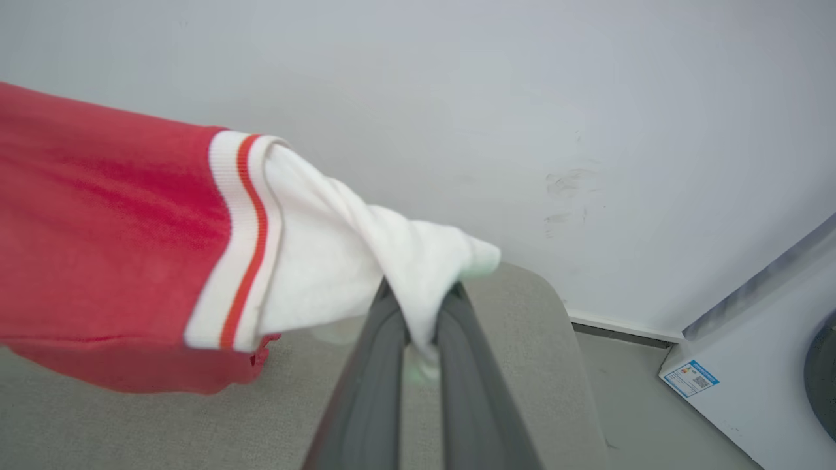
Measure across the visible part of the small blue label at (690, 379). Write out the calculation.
Real size ≈ 9.3 cm
Edges: (675, 388), (707, 370)
Apparent size = √((707 - 675)² + (388 - 370)²) = 37 px
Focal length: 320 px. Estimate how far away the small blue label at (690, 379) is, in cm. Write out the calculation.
Depth = focal length · real size / apparent size = 320 · 9.3 / 37 = 80.4 cm
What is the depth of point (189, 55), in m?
0.541
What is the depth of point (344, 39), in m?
0.499
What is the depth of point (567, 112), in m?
0.532
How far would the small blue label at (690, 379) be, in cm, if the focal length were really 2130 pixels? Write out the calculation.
Depth = focal length · real size / apparent size = 2130 · 9.3 / 37 = 535.4 cm
